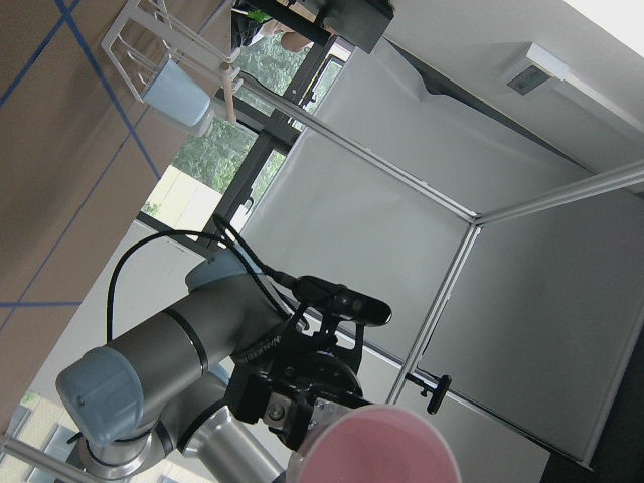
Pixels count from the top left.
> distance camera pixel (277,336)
45.5 cm.
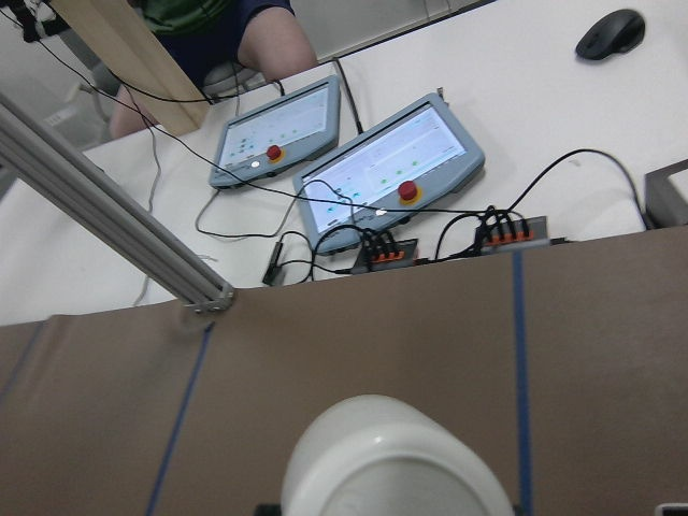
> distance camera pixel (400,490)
16.3 cm.
